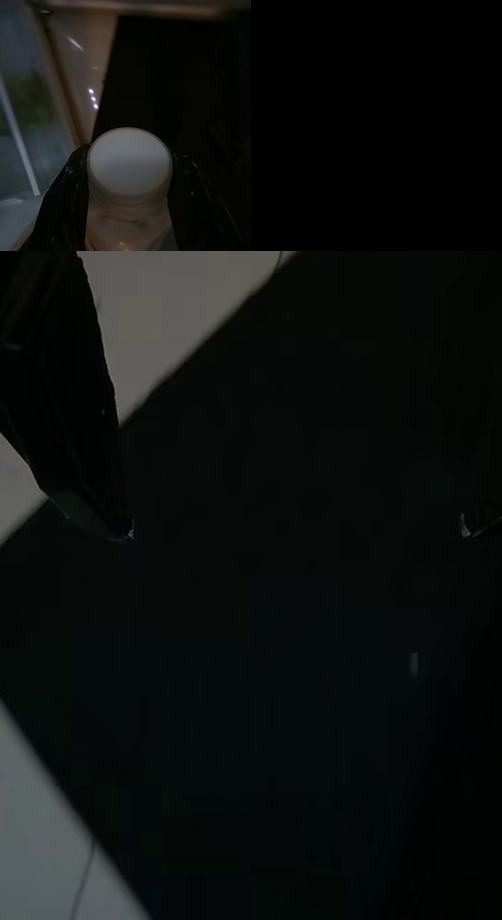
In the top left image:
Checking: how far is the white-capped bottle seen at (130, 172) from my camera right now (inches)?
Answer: Approximately 3.2 inches.
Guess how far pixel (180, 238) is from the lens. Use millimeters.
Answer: Approximately 75 millimeters.
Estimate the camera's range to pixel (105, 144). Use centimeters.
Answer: Approximately 9.0 centimeters.
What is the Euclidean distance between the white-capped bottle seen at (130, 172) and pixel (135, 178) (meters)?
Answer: Approximately 0.003 meters.
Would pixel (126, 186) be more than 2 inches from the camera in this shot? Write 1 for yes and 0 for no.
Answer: 1
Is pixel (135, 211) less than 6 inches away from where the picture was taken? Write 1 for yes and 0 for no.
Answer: 1
